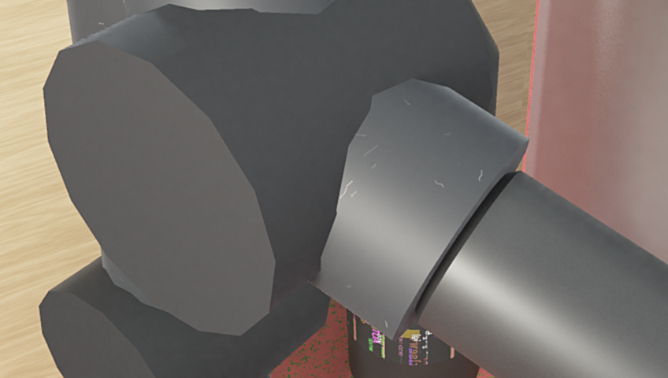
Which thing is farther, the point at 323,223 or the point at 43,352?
the point at 43,352

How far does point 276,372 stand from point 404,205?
42.9cm

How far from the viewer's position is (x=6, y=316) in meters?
0.597

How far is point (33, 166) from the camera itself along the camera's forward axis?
0.554m

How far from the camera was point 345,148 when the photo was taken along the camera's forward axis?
0.905 ft

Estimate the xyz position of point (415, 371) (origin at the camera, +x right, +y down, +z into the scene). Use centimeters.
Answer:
(5.0, 11.2, 63.1)

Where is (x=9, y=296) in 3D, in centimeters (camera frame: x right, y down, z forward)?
(-18.8, 6.2, 59.0)

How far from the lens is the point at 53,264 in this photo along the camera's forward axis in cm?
59.4

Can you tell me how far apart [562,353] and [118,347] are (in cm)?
22.8

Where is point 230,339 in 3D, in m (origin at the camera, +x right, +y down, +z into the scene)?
(-0.046, 0.067, 0.454)

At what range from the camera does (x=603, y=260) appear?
276mm

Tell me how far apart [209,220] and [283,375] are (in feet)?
1.382

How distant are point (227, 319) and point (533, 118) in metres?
1.146

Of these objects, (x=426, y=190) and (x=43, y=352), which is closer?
(x=426, y=190)

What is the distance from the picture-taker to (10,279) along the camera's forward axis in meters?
0.585

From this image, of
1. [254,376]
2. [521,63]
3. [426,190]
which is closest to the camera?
[426,190]

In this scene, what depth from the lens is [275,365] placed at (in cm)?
49.0

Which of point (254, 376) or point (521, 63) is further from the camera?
point (521, 63)

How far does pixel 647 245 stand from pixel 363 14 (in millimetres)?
784

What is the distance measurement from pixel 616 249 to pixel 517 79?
438 millimetres

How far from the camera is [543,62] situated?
1319 mm

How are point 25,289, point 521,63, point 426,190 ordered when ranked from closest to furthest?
1. point 426,190
2. point 25,289
3. point 521,63

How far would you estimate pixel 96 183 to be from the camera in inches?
12.07
